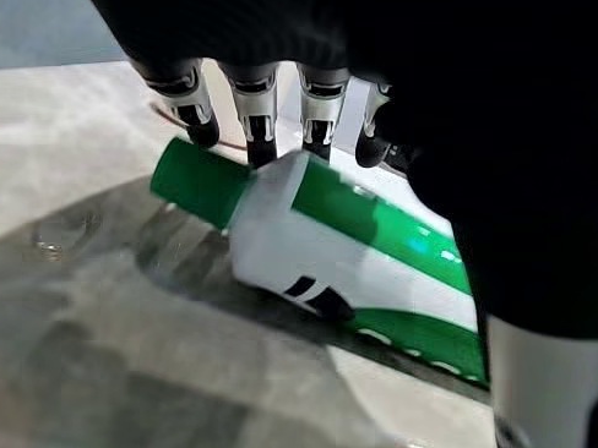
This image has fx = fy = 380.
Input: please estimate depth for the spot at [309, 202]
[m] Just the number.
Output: 0.141
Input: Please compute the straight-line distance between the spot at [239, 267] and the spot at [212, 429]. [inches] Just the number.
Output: 2.2
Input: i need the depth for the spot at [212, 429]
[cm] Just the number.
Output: 9.8
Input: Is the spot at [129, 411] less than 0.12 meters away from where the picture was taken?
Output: Yes.
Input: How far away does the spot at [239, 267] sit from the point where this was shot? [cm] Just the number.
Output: 14.0
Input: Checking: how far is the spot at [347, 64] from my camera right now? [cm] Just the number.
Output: 6.9
